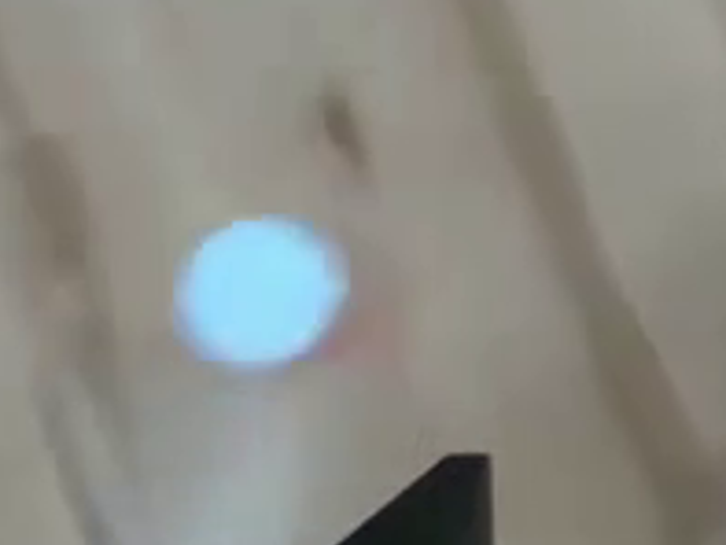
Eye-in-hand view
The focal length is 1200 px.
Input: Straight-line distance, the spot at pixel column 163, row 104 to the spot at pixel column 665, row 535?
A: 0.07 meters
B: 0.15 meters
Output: B
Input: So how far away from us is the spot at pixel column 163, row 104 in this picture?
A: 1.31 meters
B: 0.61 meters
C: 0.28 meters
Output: C
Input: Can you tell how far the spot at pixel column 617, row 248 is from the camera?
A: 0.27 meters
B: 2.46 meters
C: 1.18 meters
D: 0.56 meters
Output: A
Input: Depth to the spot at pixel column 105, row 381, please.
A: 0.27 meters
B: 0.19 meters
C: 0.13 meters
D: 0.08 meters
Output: A
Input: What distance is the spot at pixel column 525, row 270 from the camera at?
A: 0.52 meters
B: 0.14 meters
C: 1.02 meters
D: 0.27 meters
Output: D
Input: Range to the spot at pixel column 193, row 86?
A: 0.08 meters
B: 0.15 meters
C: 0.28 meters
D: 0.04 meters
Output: C
